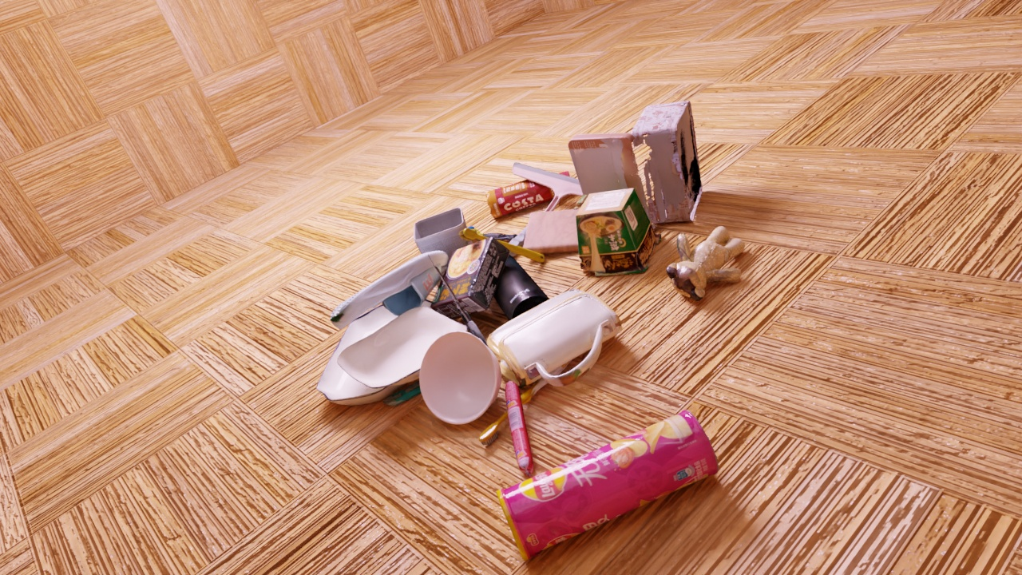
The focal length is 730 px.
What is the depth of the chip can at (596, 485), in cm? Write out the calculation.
Edge pixels: (509, 527), (708, 439)
Physical size across the line of sight ≈ 21.6 cm
Size in pixels = √((708 - 509)² + (527 - 439)²) = 218 px
Distance = focal length × physical size / size in pixels = 730 × 21.6 / 218 = 72.3 cm
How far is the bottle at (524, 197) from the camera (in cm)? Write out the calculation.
Edge pixels: (490, 209), (550, 189)
Physical size across the line of sight ≈ 13.0 cm
Size in pixels = √((550 - 490)² + (209 - 189)²) = 63 px
Distance = focal length × physical size / size in pixels = 730 × 13.0 / 63 = 150.6 cm
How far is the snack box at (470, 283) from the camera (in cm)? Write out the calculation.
Edge pixels: (486, 238), (455, 318)
Physical size across the line of sight ≈ 13.6 cm
Size in pixels = √((486 - 455)² + (318 - 238)²) = 86 px
Distance = focal length × physical size / size in pixels = 730 × 13.6 / 86 = 115.4 cm
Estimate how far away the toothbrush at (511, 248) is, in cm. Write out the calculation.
Edge pixels: (461, 230), (544, 261)
Physical size across the line of sight ≈ 14.6 cm
Size in pixels = √((544 - 461)² + (261 - 230)²) = 89 px
Distance = focal length × physical size / size in pixels = 730 × 14.6 / 89 = 119.8 cm
